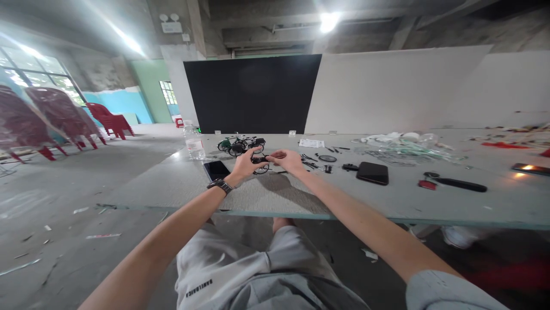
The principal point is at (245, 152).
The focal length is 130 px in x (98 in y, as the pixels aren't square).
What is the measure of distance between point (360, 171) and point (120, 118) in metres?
4.765

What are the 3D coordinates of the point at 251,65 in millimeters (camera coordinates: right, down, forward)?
(35, -652, 755)

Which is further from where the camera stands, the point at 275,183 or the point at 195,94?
the point at 195,94

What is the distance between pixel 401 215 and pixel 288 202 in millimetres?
249

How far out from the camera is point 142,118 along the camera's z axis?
18.908 ft

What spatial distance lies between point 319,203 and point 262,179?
176 millimetres

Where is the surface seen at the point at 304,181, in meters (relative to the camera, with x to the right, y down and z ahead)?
(0.153, 0.098, 0.344)

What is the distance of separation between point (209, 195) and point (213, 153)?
0.387 meters

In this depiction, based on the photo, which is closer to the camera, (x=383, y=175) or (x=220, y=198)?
(x=220, y=198)

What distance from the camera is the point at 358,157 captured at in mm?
593

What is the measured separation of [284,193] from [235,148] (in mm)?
310

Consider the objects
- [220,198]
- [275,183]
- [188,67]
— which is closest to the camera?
[220,198]

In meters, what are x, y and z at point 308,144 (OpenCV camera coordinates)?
(0.364, -0.066, 0.768)

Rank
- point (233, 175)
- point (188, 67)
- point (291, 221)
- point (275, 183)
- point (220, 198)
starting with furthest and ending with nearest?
point (188, 67)
point (291, 221)
point (275, 183)
point (233, 175)
point (220, 198)

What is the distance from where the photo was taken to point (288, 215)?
1.030ft

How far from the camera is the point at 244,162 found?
39.6 centimetres

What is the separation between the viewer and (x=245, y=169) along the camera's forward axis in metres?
0.388

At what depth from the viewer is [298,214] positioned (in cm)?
31.2

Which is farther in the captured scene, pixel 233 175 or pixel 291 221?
pixel 291 221

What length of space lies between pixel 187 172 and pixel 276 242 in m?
0.475

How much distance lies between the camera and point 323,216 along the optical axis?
0.310m

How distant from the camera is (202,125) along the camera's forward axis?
102.4cm

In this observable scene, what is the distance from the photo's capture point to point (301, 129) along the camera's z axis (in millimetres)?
976
